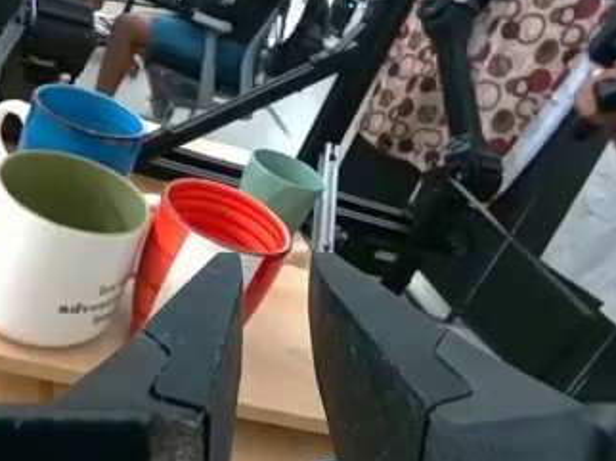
Starting at the middle of the photo, does the path to the lettered mug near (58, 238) head away from or towards the left border?
Towards
After a quarter turn to the right, which edge would the handle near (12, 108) be closer to, the bottom or top?
Top
Suppose the picture is rotated 270 degrees clockwise. Is the lettered mug then in the top or bottom half?
Bottom
In a Cartesian frame with y pointing up over the image, would subtracting the y of the lettered mug from the y of the handle give a negative or positive number?
Positive
Measuring in pixels up from the bottom edge of the photo, is the handle at a greater height than the lettered mug?
Yes
